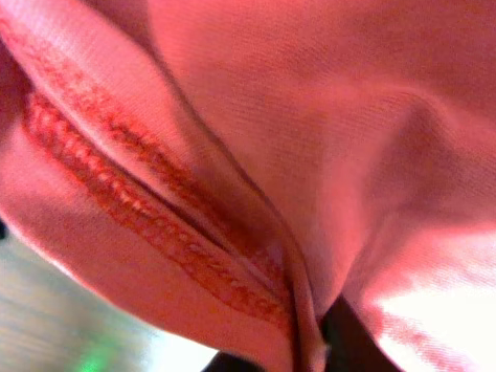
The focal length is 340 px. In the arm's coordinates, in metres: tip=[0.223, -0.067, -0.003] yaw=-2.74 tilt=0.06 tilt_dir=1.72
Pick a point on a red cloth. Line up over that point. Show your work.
Red cloth: pixel (257, 155)
Where the gripper would land: (296, 303)
Gap right in the image ≈ -0.010 m
Gap up in the image ≈ 0.041 m
Image right, in the arm's axes = (cos(yaw), sin(yaw)) = (cos(-2.74), sin(-2.74)) = (-0.920, -0.391)
Image up, in the arm's axes = (-sin(yaw), cos(yaw)) = (0.391, -0.920)
Move = gap right · image right + gap up · image up = -0.010 · (-0.920, -0.391) + 0.041 · (0.391, -0.920) = (0.025, -0.034) m
New position = tip + move = (0.223, -0.067) + (0.025, -0.034) = (0.248, -0.101) m
Distance to move = √(0.025² + (-0.034)²) = 0.042 m
Already lined up (within 0.02 m)? 0.042 ≥ 0.02, so no
